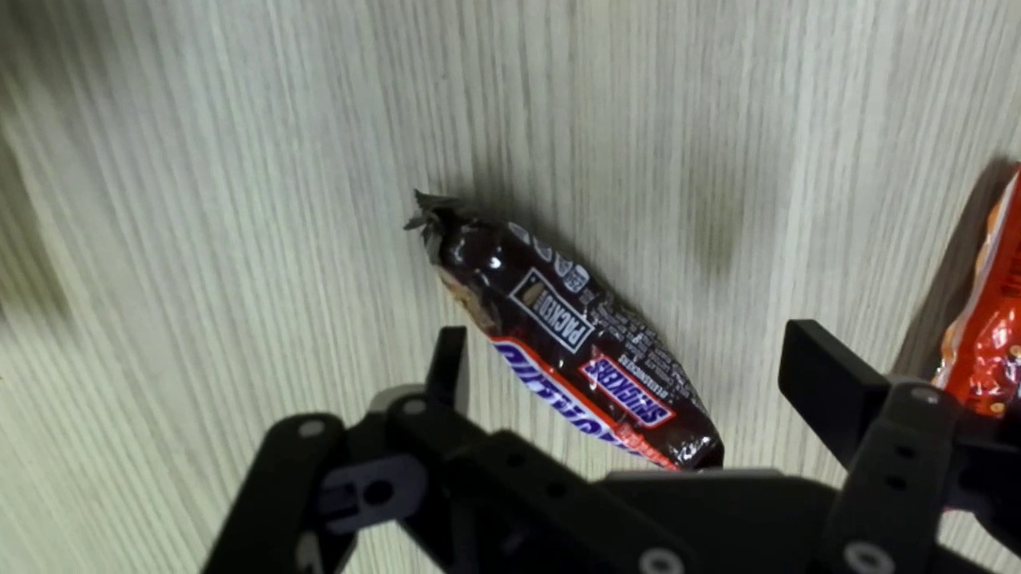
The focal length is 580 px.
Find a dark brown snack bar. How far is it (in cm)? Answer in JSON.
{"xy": [583, 351], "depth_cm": 17.6}
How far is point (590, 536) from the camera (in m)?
0.07
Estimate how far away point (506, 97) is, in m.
0.16
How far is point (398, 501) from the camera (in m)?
0.11
